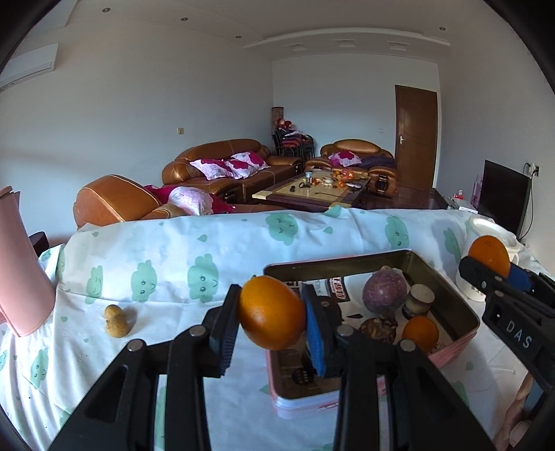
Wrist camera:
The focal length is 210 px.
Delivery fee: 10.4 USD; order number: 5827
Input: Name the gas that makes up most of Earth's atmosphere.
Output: Nitrogen
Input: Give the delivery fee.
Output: 10.4 USD
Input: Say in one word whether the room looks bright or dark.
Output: Bright
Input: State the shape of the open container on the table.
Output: Rectangular box
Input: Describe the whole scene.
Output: Black gripper fingers reach over a table covered with a patterned cloth, where an open container holds several round items. Behind the table is a living room with brown sofas, pink and white cushions and a low table. A brown door stands at the back of the room, and a dark screen is on the right.
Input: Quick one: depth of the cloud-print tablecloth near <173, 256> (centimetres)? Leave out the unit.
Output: 27.5
